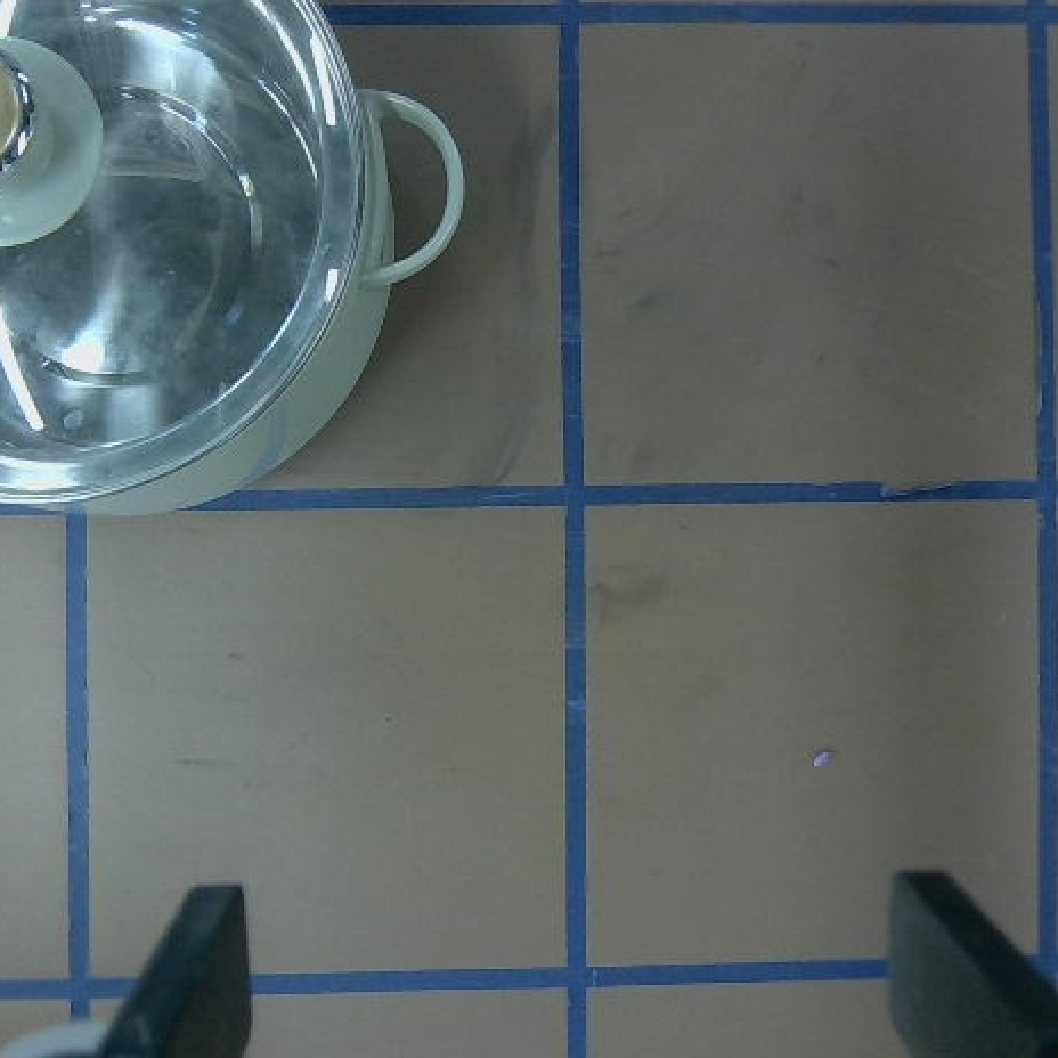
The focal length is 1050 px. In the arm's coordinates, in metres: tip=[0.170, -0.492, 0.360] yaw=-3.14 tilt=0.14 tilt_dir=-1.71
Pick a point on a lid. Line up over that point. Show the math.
Lid: pixel (53, 192)
Going straight down, the gripper lands at: (496, 663)
Offset right in the picture ~ -0.147 m
Offset up in the picture ~ 0.173 m
Picture right, in the arm's axes = (cos(yaw), sin(yaw)) = (cos(-3.14), sin(-3.14)) = (-1.000, -0.002)
Picture up, in the arm's axes = (-sin(yaw), cos(yaw)) = (0.002, -1.000)
Move = offset right * picture right + offset up * picture up = -0.147 * (-1.000, -0.002) + 0.173 * (0.002, -1.000) = (0.147, -0.173) m
Goal = tip + move = (0.170, -0.492) + (0.147, -0.173) = (0.317, -0.665) m
Length of the move = sqrt(0.147**2 + (-0.173)**2) = 0.227 m
Lined up before moving (within 0.02 m)? 0.227 >= 0.02, so no
